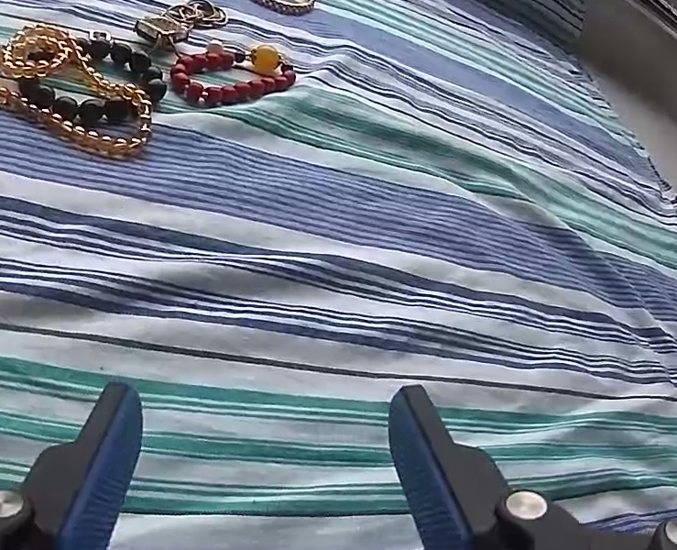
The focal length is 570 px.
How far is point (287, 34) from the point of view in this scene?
1.204 feet

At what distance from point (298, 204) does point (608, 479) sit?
211 mm

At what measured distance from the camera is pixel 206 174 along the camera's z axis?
0.25m

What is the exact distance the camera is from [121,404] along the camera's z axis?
104 millimetres

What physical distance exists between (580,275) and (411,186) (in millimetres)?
133

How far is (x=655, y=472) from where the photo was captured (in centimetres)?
27.2

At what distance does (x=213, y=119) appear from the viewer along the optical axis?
274 mm

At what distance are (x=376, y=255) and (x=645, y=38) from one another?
2.494 feet

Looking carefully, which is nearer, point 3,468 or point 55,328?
point 3,468

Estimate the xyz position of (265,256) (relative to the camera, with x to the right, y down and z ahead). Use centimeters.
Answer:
(-3.1, -0.8, 23.7)

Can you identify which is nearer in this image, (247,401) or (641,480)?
(247,401)

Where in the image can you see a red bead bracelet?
(235,79)

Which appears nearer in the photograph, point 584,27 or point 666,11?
point 584,27

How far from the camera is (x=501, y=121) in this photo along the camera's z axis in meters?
0.43

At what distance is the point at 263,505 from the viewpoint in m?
0.18

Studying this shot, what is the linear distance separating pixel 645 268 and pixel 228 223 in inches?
13.08

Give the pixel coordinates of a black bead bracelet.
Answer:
[113,110]

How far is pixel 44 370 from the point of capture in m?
0.17

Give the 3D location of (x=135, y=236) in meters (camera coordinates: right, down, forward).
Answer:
(-0.082, -0.015, 0.217)
